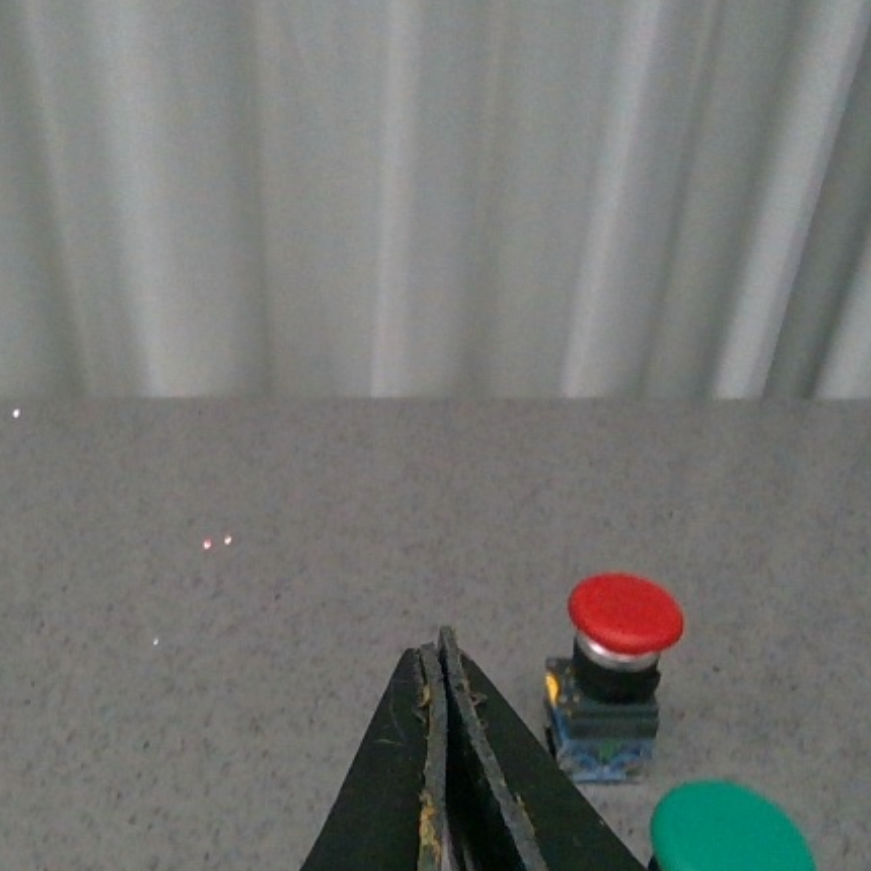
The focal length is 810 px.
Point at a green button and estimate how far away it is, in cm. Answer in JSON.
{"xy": [726, 843], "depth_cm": 19.9}
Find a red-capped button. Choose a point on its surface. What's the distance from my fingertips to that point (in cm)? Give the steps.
Where the fingertips would meet: at (416, 662), depth: about 10.2 cm
Red-capped button: at (626, 612), depth: about 27.6 cm
Ahead = object depth - fingertip depth = 27.6 - 10.2 = 17.4 cm
Right of the fingertips: about 8.7 cm
Down from the fingertips: about 2.0 cm
Distance = sqrt(ahead^2 + right^2 + down^2) = sqrt(17.4^2 + 8.7^2 + 2.0^2) = 19.6 cm
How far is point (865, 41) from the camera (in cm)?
49.8
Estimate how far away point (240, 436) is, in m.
0.568
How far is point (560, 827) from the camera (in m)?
0.069
